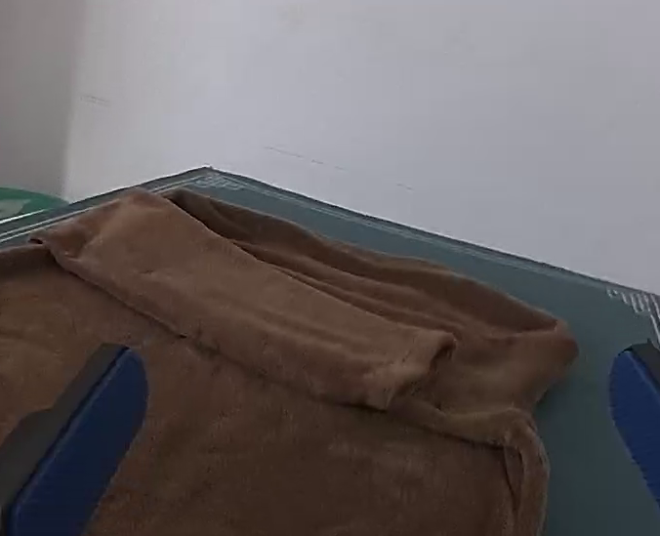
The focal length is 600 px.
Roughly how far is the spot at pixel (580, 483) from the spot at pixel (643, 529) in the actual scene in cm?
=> 5.9
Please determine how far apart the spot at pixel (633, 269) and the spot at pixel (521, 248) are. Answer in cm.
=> 16.6
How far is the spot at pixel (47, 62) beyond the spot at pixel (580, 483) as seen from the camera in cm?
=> 71.1
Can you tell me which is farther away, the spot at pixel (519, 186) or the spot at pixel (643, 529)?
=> spot at pixel (519, 186)
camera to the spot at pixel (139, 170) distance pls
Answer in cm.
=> 105.9
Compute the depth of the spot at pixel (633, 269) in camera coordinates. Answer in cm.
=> 77.4
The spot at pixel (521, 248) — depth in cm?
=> 83.0
